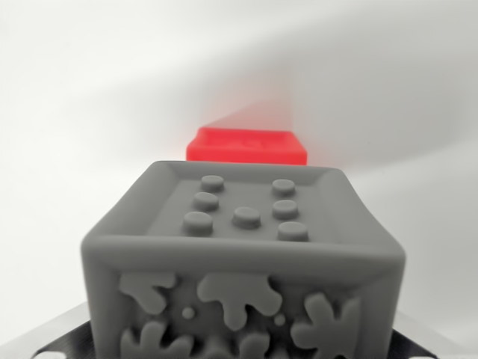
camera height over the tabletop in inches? 8.4 inches.
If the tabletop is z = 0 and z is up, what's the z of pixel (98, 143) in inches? 0.0 inches.
